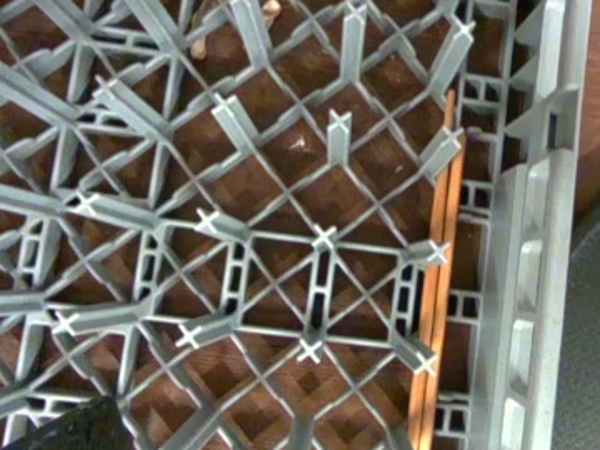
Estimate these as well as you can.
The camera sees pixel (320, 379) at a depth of 32.7 cm.
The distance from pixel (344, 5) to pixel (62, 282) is 23.4 cm.
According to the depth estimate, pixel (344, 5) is 34.0 cm from the camera.
